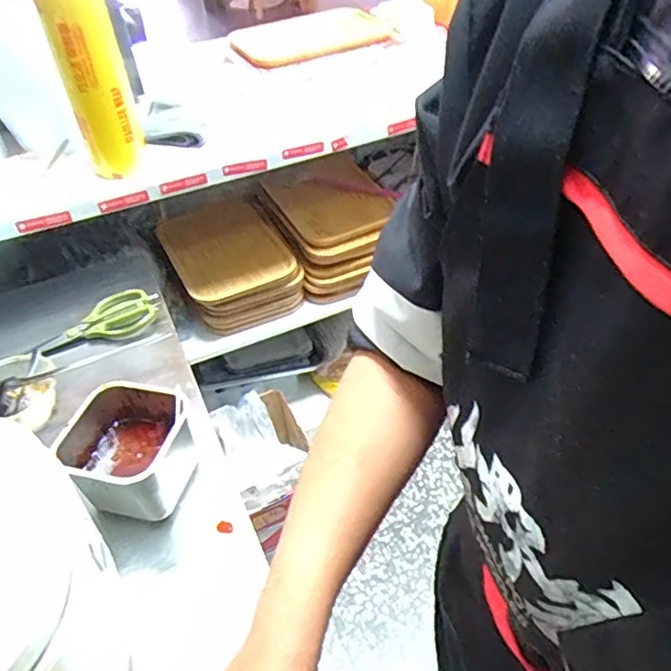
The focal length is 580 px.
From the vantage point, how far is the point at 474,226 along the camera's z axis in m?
0.241

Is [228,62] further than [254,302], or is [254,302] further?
[228,62]

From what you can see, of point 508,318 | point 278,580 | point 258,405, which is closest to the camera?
point 508,318

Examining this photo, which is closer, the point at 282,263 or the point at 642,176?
the point at 642,176

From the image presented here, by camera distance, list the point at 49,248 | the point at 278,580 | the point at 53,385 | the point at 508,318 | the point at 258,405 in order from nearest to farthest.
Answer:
the point at 508,318, the point at 278,580, the point at 53,385, the point at 49,248, the point at 258,405

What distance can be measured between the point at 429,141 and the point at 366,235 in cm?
100.1

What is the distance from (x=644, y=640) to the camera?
0.660ft

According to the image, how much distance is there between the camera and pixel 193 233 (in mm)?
1334

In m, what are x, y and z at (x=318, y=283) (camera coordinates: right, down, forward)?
(-0.039, -0.118, 1.315)

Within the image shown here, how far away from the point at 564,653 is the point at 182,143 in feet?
3.344

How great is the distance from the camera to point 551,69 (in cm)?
19.5

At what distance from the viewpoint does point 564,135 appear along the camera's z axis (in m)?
0.194

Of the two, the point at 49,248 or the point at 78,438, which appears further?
the point at 49,248

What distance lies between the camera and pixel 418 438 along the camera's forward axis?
1.267ft

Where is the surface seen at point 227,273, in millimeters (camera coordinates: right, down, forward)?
(-234, -134, 1255)

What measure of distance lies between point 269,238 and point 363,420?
1.011 metres

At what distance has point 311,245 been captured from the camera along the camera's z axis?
51.03 inches

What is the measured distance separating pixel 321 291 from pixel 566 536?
1132mm

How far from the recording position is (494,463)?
26.1 centimetres

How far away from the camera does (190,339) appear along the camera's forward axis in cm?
126.5

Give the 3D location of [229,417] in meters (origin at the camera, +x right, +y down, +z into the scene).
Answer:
(-0.245, 0.190, 1.336)

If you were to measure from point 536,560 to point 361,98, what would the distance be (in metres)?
1.448

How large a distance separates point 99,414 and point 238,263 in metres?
0.694
